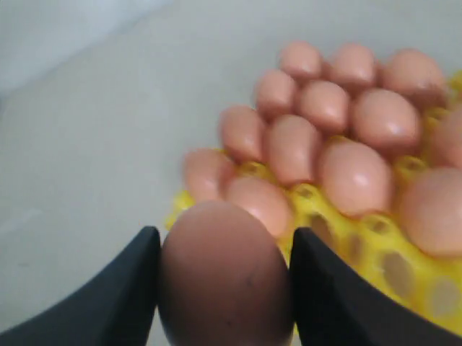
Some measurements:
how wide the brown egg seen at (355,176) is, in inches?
1.7
